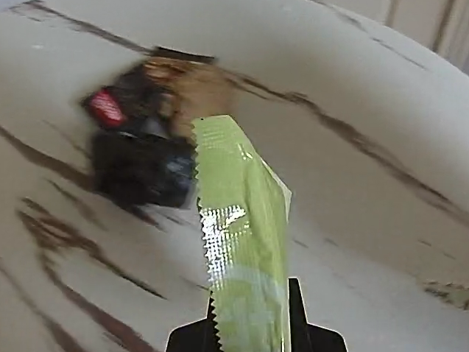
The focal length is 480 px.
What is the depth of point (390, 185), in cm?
29.3
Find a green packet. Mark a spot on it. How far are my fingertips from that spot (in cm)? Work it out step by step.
Where the fingertips would meet: pixel (257, 302), depth: about 13.1 cm
Green packet: pixel (243, 196), depth: about 8.2 cm
Ahead = object depth - fingertip depth = 8.2 - 13.1 = -4.9 cm
Right of the fingertips: about -0.2 cm
Down from the fingertips: about -3.2 cm
Straight-line distance = sqrt(ahead^2 + right^2 + down^2) = sqrt((-4.9)^2 + (-0.2)^2 + (-3.2)^2) = 5.9 cm
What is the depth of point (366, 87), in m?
0.354
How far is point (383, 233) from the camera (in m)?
0.269
